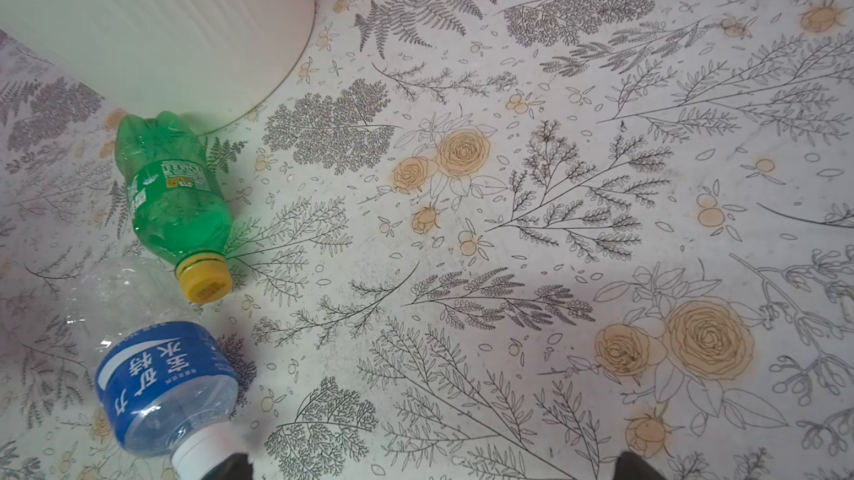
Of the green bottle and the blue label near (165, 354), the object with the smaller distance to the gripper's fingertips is the blue label.
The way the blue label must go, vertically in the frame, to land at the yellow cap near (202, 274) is up.
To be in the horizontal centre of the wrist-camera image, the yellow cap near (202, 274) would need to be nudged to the right.
